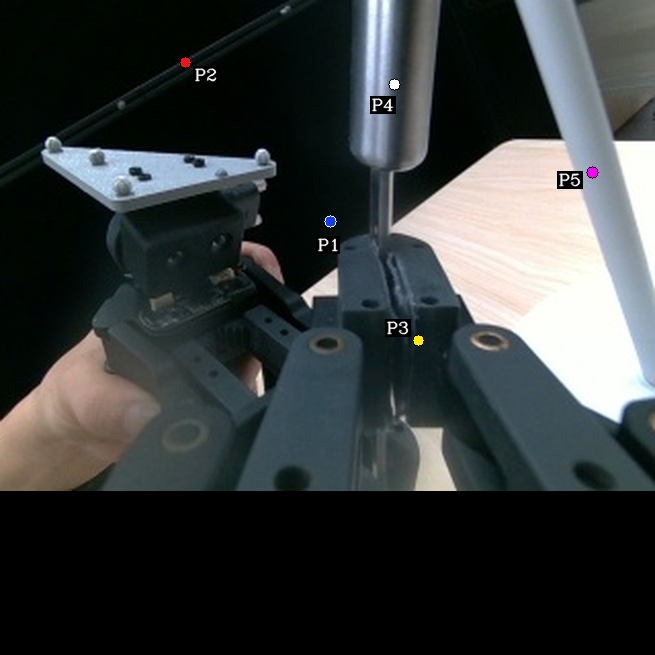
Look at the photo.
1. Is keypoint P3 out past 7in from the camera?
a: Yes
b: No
b: No
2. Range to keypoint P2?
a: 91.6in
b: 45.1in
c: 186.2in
b: 45.1in
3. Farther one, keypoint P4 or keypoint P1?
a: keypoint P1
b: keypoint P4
a: keypoint P1
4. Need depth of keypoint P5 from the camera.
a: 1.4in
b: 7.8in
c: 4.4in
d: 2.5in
b: 7.8in
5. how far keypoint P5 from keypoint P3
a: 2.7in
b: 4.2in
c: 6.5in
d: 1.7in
c: 6.5in
